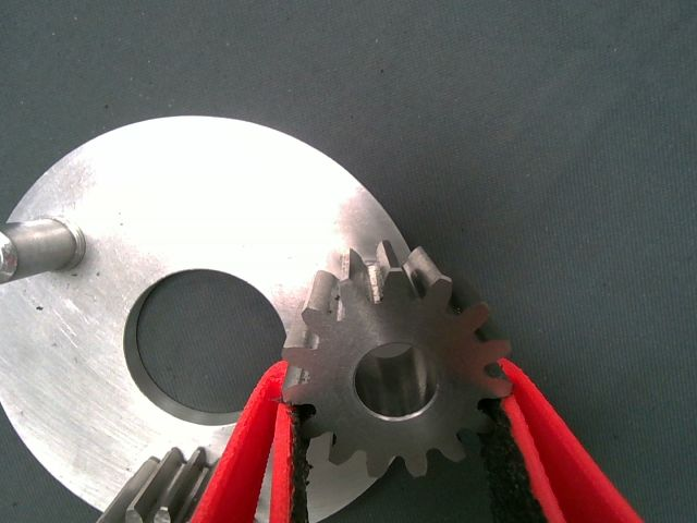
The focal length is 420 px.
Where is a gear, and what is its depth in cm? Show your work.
Location: (425, 365)
Edge pixels: (309, 295), (461, 428)
Size in pixels = √((461 − 309)² + (428 − 295)²) = 202 px
Real size ≈ 3.7 cm
Distance = focal length × real size ÷ size in pixels = 420 × 3.7 ÷ 202 = 7.7 cm
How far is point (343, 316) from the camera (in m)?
0.073
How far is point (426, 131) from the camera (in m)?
0.123
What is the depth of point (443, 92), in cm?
12.1
